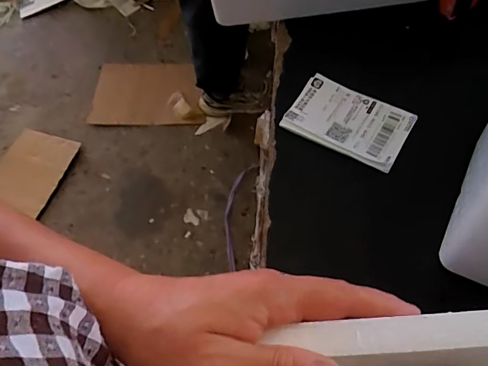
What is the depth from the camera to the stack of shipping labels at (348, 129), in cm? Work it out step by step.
Opposite edges: (295, 99), (403, 146)
Actual size across the view ≈ 13.1 cm
Apparent size = √((403 − 295)² + (146 − 99)²) = 118 px
Focal length ≈ 430 px
Depth = focal length × actual size ÷ apparent size = 430 × 13.1 ÷ 118 = 47.7 cm
